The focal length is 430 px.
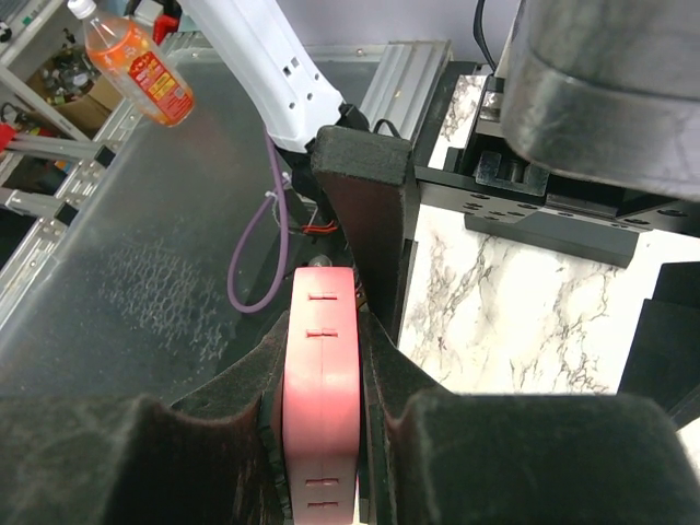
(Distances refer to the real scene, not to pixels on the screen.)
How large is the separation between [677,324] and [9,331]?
772 mm

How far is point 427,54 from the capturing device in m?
0.616

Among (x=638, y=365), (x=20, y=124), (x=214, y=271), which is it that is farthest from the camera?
(x=20, y=124)

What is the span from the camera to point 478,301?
1.420 feet

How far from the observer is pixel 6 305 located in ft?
2.077

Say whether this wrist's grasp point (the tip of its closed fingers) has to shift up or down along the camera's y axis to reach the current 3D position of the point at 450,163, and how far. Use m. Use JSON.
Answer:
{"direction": "up", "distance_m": 0.058}

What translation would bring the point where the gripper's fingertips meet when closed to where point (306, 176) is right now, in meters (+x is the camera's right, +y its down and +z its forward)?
(-0.040, -0.108, 0.277)

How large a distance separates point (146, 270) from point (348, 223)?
55.2 centimetres

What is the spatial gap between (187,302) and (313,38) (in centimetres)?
46.5

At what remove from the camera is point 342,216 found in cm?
11.2

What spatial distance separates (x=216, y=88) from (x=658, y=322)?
748 millimetres

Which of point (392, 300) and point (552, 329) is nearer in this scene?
point (392, 300)

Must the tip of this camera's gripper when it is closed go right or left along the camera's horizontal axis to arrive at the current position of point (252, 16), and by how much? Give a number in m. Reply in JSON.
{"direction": "left", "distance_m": 0.068}

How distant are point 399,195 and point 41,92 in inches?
101.69

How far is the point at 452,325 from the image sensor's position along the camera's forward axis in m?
0.429

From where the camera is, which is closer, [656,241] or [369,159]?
[369,159]

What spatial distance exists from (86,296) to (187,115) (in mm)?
335

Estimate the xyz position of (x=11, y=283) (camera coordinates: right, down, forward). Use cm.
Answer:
(-52.5, 2.8, 65.0)

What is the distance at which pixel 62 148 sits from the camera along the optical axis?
2.465 feet

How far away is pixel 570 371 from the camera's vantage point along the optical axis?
37.8 centimetres

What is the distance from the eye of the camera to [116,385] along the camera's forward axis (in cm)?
51.5

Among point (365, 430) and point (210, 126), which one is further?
point (210, 126)

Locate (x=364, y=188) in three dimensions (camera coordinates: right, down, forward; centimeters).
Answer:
(0.2, -1.7, 9.4)

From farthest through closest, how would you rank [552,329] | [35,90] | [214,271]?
[35,90]
[214,271]
[552,329]

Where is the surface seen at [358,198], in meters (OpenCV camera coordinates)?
(0.001, -0.016, 0.100)

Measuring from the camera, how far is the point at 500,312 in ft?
1.380

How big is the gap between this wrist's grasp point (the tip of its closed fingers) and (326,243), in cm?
36.9
